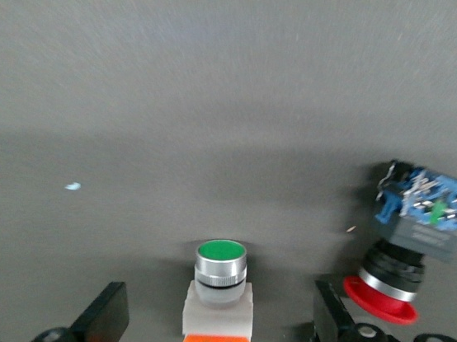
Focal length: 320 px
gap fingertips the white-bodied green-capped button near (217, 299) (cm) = 0.5
